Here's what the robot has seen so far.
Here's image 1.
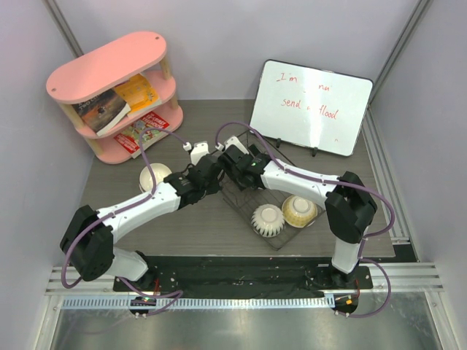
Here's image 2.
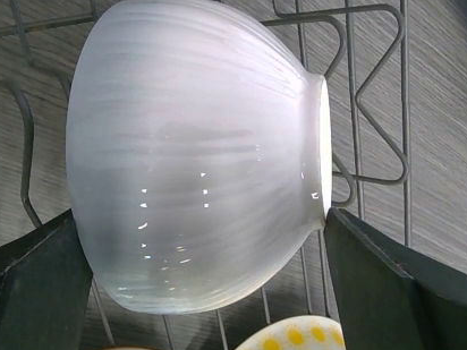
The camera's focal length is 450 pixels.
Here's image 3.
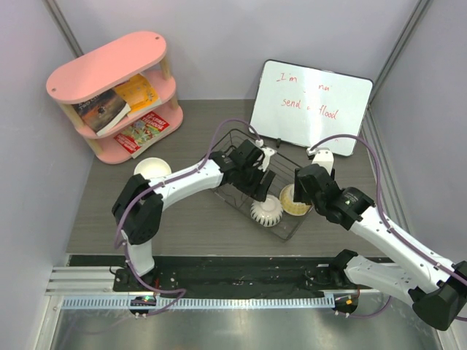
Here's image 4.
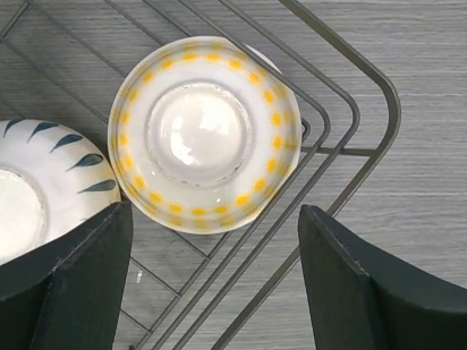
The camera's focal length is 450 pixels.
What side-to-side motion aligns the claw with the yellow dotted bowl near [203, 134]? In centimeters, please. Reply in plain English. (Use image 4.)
0.7 cm to the left to line up with the yellow dotted bowl near [203, 134].
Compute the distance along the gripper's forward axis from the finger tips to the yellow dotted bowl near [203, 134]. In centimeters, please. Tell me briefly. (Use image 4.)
Estimated 7.4 cm.
